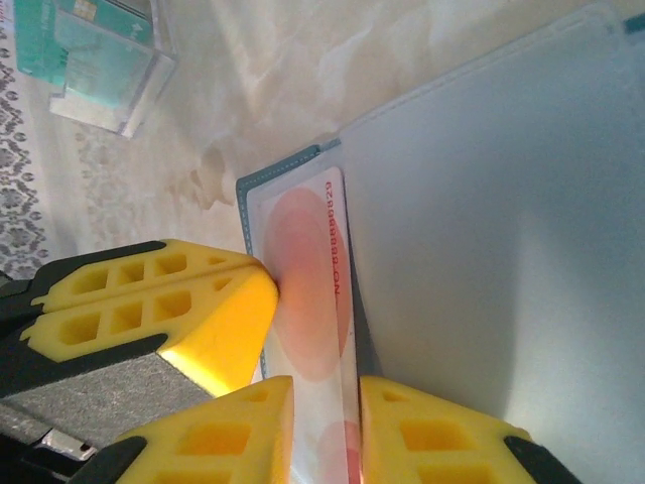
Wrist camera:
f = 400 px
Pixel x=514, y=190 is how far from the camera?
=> 6.9 cm
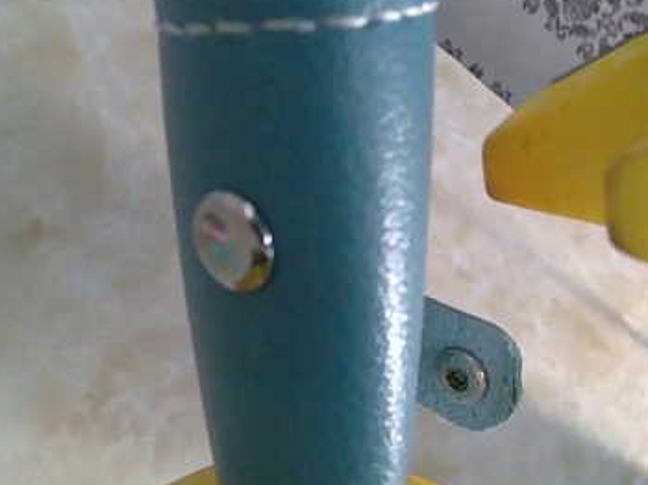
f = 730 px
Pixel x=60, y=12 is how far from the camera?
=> 40.8 cm
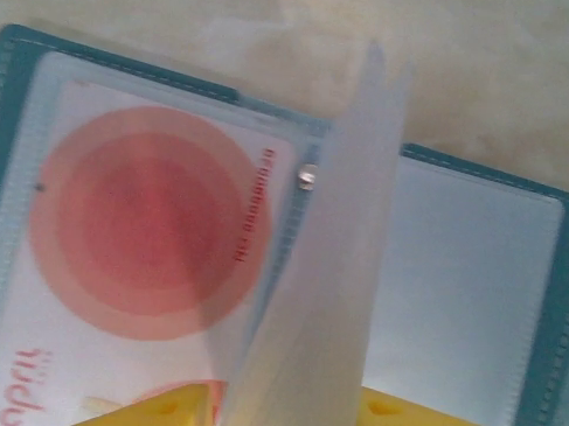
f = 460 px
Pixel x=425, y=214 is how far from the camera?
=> 11.3 cm
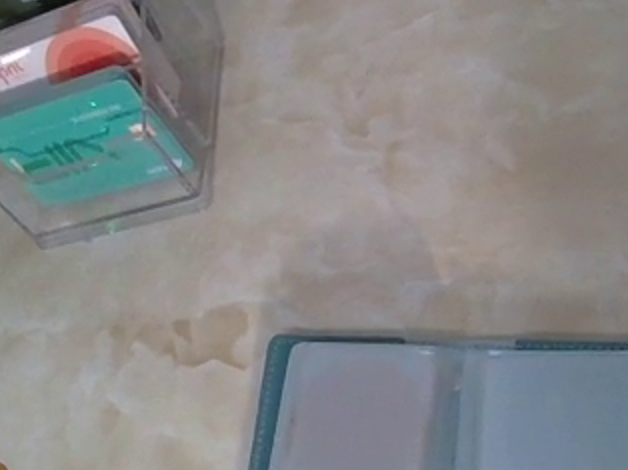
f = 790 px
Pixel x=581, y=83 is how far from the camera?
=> 29.8 cm
